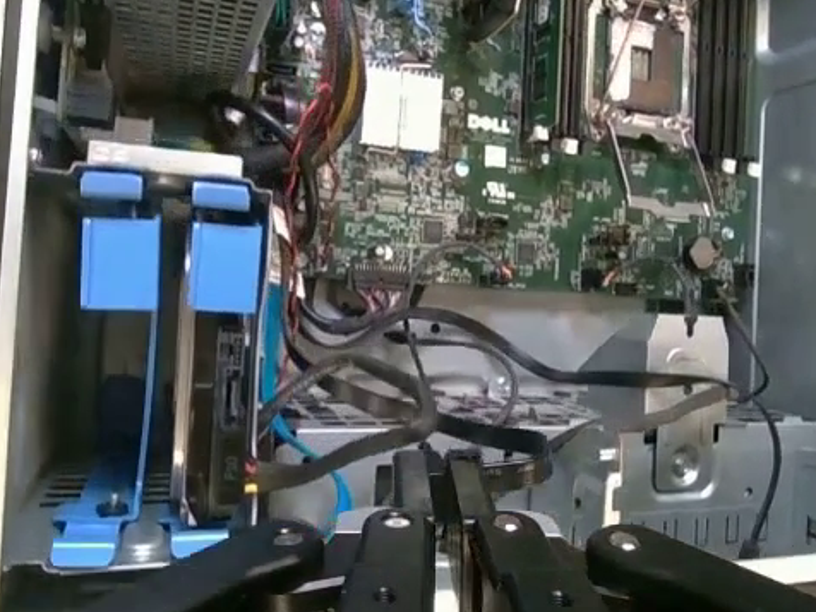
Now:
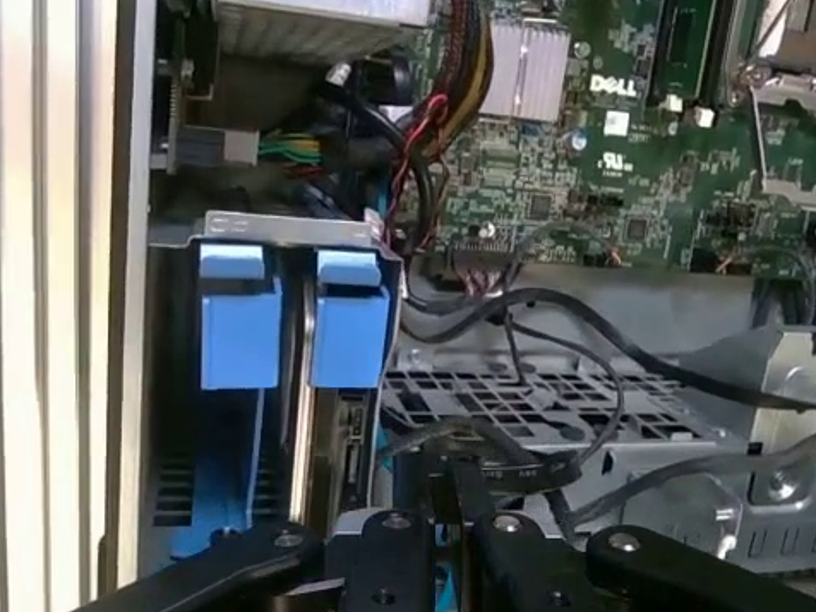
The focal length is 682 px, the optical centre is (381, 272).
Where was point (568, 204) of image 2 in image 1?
[459, 229]
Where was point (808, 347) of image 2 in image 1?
[682, 329]
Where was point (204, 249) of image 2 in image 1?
[86, 174]
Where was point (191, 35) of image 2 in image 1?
[85, 13]
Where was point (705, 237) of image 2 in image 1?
[590, 259]
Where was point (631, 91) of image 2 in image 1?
[505, 129]
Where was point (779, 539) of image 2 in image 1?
[690, 528]
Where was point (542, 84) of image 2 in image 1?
[423, 120]
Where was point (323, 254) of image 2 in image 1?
[198, 185]
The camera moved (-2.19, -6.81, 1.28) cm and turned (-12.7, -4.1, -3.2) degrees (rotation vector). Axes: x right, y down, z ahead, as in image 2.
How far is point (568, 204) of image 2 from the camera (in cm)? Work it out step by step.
In image 1: (459, 229)
Lens distortion: small
Corrected for the turn = (459, 229) rotated by (12.7, 4.1, 3.2) degrees = (520, 77)
Parallax in y = 77 - 204 = -127 px
Pixels from centre = 77 - 272 = -195 px
Depth = (focal length * move down - pixels from centre * move ahead) / parallax = (682 * (-6.81) - (-195) * 1.28) / (-127) = (-4644.42 - (-249.6)) / (-127) = -4394.82 / (-127) = 34.6 cm
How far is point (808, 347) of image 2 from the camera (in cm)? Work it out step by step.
In image 1: (682, 329)
Lens distortion: small
Corrected for the turn = (682, 329) rotated by (12.7, 4.1, 3.2) degrees = (744, 195)
Parallax in y = 195 - 347 = -152 px
Pixels from centre = 195 - 272 = -77 px
Depth = (focal length * move down - pixels from centre * move ahead) / parallax = (682 * (-6.81) - (-77) * 1.28) / (-152) = (-4644.42 - (-98.56)) / (-152) = -4545.86 / (-152) = 29.9 cm
